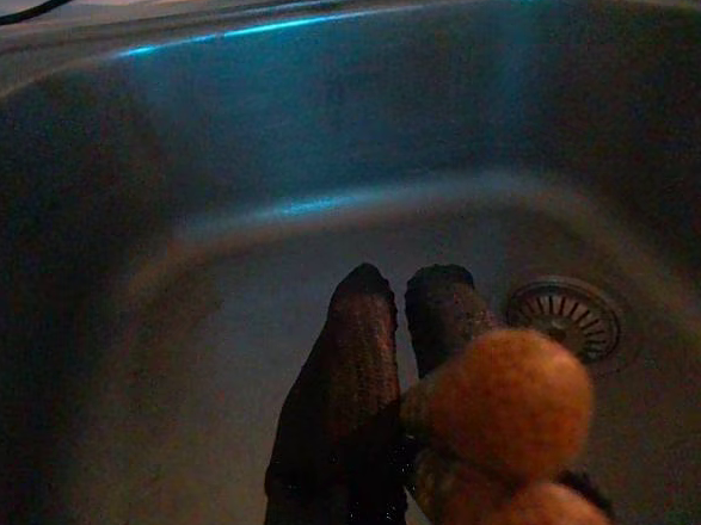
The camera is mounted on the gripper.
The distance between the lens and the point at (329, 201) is 42.5 cm.
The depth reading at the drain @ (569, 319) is 36.6 cm.
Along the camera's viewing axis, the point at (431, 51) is 36.4 cm out.
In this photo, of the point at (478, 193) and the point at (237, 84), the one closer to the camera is the point at (237, 84).
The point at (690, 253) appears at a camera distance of 34.2 cm.
